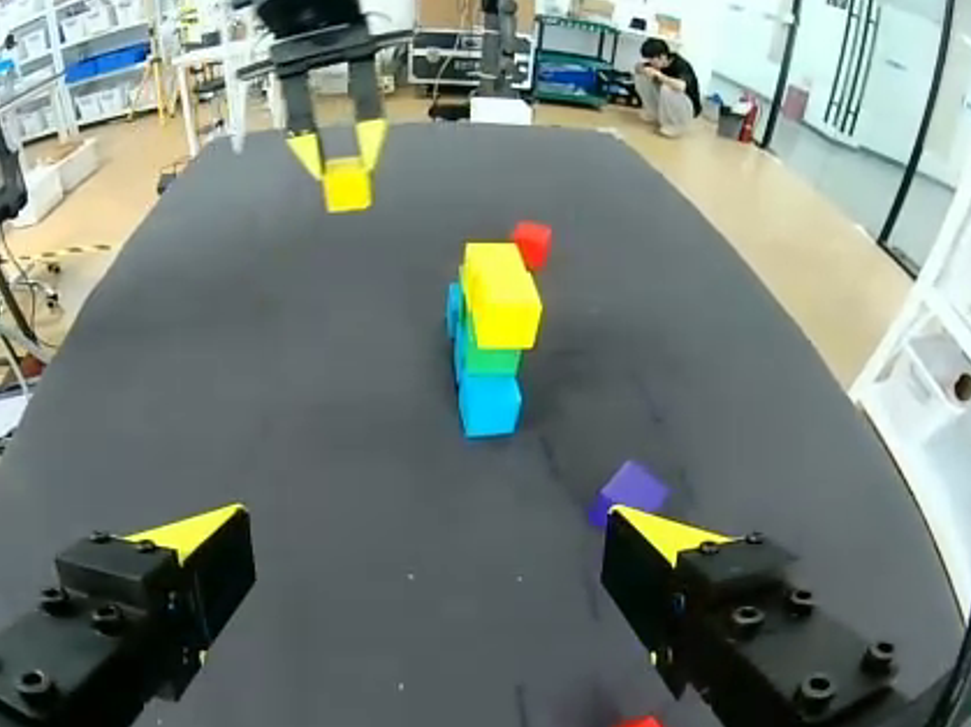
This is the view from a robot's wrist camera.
Q: Is there more horizontal room between the purple cube located at (633,487) and the left edge of the photo than between it and the right edge?
(A) yes
(B) no
A: A
Q: Which way should I slide the picture under the crop box to centre the purple cube located at (633,487), right or left?
(A) left
(B) right
A: A
Q: To make 'the red cube located at (531,237) is ___ the camera than the small matte blue cube located at (490,399)' false, which would you put in the blank, closer to or farther from?
(A) closer to
(B) farther from
A: A
